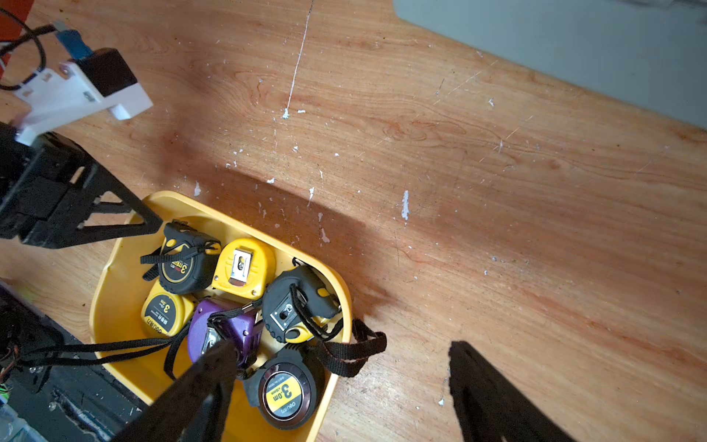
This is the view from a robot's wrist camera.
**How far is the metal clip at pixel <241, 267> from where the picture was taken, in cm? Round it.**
About 24 centimeters from the camera.

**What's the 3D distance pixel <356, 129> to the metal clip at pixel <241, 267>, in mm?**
181 millimeters

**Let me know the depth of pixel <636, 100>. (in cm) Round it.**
Approximately 20 centimeters.

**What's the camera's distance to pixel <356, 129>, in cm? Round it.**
Its depth is about 27 centimeters.

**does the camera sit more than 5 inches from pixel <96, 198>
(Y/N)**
Y

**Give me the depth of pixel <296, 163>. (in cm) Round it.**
Close to 28 centimeters.

